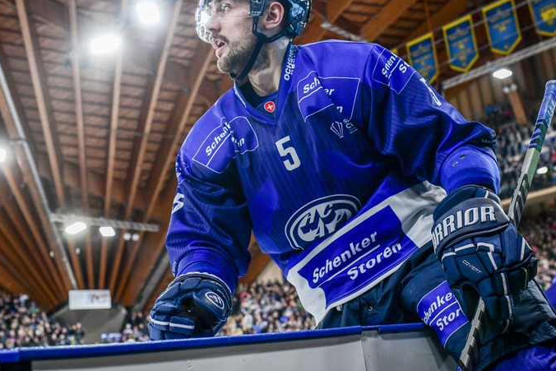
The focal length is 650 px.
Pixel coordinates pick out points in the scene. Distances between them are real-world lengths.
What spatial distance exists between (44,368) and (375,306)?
3.32ft

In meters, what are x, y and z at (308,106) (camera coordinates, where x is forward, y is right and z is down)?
(1.87, 0.09, -0.23)

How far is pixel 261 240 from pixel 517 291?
886 mm

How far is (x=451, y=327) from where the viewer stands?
151cm

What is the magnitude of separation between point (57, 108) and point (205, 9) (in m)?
13.6

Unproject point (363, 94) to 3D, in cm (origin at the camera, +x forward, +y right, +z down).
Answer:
(184, 24, -26)

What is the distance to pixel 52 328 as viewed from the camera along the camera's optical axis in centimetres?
1912

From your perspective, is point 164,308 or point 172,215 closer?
point 164,308

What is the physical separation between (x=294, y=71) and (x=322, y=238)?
514 mm

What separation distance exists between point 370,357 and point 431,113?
675 mm

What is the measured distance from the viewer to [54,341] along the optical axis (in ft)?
54.2

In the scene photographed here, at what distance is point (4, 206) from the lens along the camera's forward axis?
62.0 feet

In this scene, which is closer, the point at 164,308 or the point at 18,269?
the point at 164,308

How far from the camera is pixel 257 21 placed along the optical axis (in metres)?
2.07

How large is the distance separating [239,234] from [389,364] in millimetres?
773

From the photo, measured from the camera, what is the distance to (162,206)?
19439 millimetres

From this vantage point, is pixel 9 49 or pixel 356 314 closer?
pixel 356 314

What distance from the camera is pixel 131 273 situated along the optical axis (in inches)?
963

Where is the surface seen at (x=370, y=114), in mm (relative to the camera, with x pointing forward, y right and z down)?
(1826, 262, -200)

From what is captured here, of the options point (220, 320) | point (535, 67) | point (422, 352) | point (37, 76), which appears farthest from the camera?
point (535, 67)

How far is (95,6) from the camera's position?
39.6 ft

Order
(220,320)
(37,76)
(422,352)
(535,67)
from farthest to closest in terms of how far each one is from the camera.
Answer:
(535,67), (37,76), (220,320), (422,352)

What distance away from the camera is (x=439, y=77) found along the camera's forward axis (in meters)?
19.7
